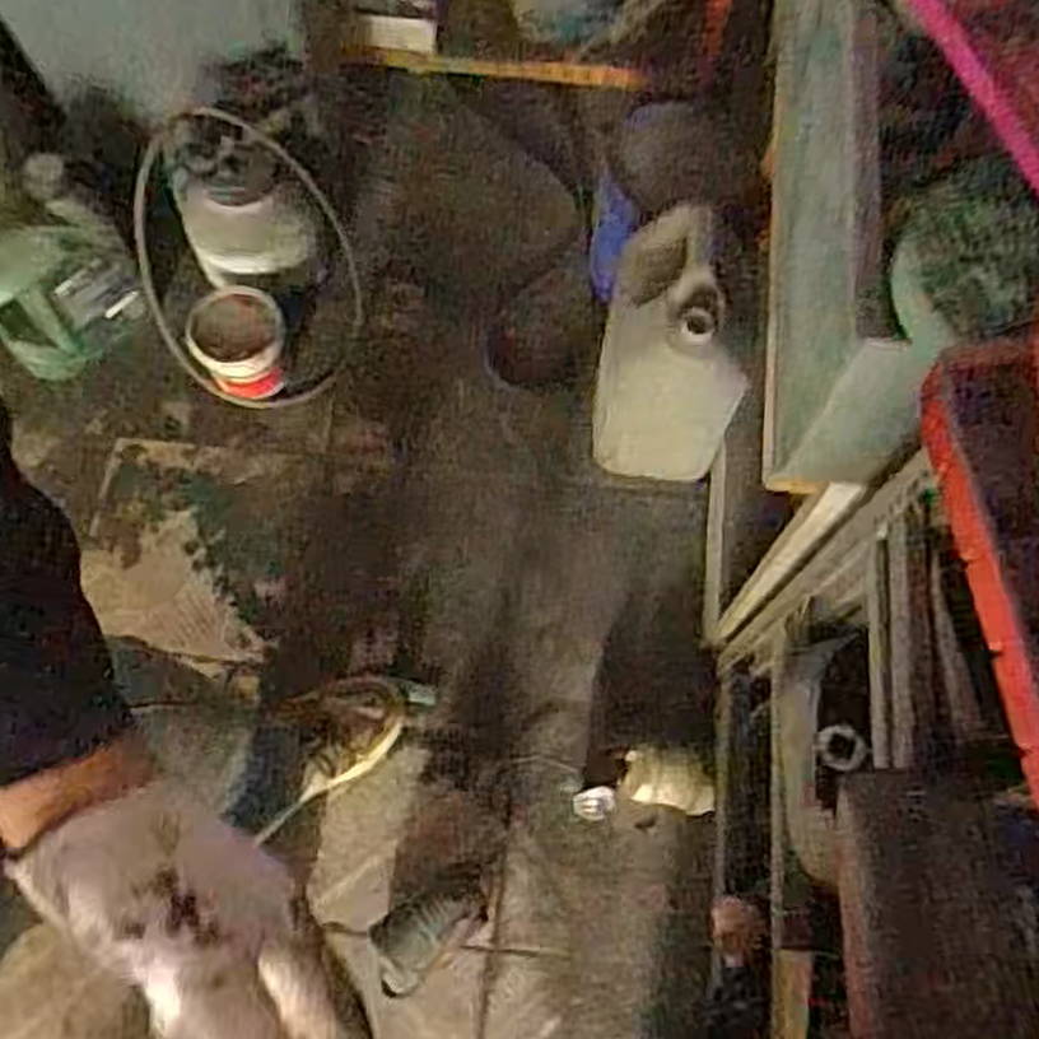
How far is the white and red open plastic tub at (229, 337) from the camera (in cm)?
143.8
